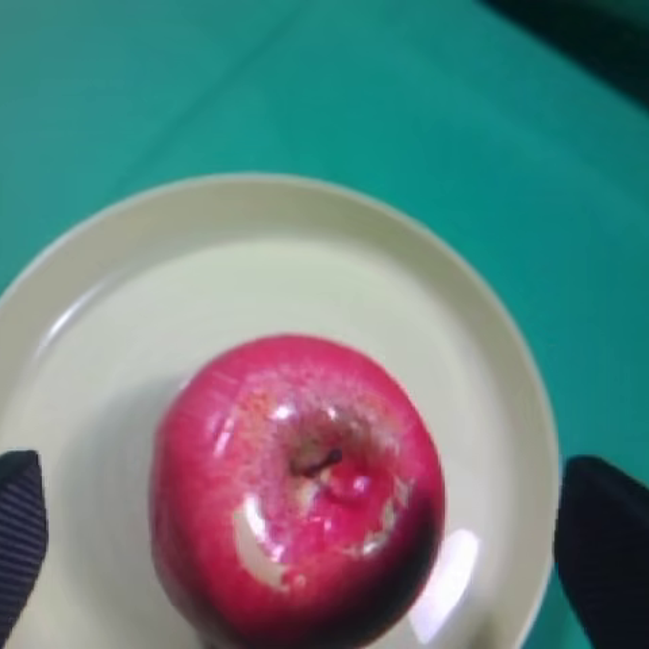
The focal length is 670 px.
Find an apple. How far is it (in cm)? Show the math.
Location: (299, 495)
Opposite edges: (153, 492), (444, 492)
Size in the image = 444 − 153 = 291 px
Physical size ≈ 6.9 cm
Depth = focal length × physical size / size in the image = 670 × 6.9 / 291 = 15.9 cm
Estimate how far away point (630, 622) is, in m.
0.097
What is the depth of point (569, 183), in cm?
28.0
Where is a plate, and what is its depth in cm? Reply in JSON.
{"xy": [137, 311], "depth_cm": 22.9}
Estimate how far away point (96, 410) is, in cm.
21.7
